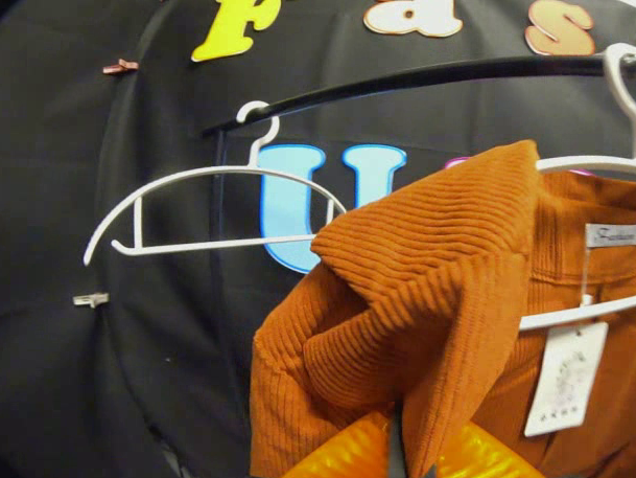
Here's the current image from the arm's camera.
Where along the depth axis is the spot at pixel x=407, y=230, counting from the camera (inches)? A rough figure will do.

~4in

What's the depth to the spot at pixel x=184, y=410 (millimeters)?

~853mm

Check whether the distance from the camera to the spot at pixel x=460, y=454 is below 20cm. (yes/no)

yes

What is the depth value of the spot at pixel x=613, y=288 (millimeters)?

~141mm

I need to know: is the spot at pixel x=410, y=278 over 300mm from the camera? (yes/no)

no

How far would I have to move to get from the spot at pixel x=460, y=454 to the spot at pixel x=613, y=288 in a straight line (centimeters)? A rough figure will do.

~16cm

